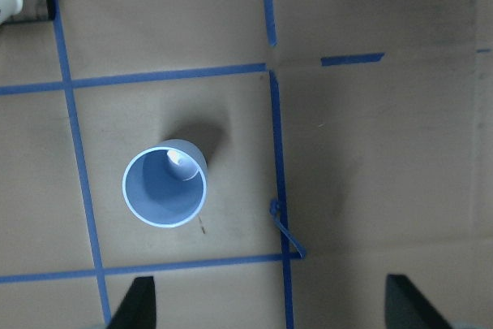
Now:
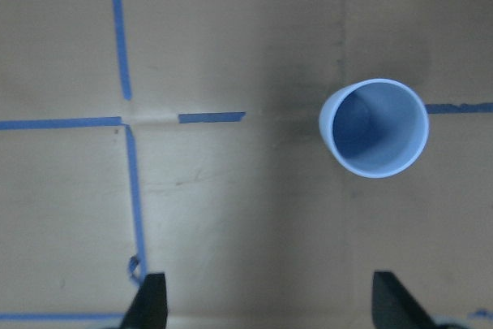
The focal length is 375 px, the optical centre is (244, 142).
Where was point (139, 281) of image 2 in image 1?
[280, 220]
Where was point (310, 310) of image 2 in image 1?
[438, 236]
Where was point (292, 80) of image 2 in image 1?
[428, 20]
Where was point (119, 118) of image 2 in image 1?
[264, 64]
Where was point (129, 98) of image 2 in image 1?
[274, 45]
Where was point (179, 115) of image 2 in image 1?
[321, 59]
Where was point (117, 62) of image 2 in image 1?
[263, 9]
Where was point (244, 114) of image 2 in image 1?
[383, 54]
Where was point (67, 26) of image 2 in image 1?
out of view
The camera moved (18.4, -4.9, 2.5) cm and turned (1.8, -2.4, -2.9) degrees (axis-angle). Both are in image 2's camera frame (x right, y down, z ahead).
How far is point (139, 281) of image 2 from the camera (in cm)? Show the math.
Match in image 1: (280, 220)
Lens distortion: small
Corrected for the turn = (280, 220) rotated by (-1.8, 2.4, 2.9) degrees = (292, 235)
Disparity in x = 292 - 139 = 153 px
Pixels from centre = 292 - 244 = 48 px
Depth = (focal length * move right - pixels from centre * move ahead) / disparity = (375 * 18.4 - 48 * 2.5) / 153 = (6900 - 120) / 153 = 6780 / 153 = 44.3 cm
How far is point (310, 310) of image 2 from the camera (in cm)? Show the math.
Match in image 1: (438, 236)
Lens distortion: small
Corrected for the turn = (438, 236) rotated by (-1.8, 2.4, 2.9) degrees = (455, 261)
Disparity in x = 455 - 310 = 145 px
Pixels from centre = 455 - 244 = 211 px
Depth = (focal length * move right - pixels from centre * move ahead) / disparity = (375 * 18.4 - 211 * 2.5) / 145 = (6900 - 527.5) / 145 = 6372.5 / 145 = 43.9 cm
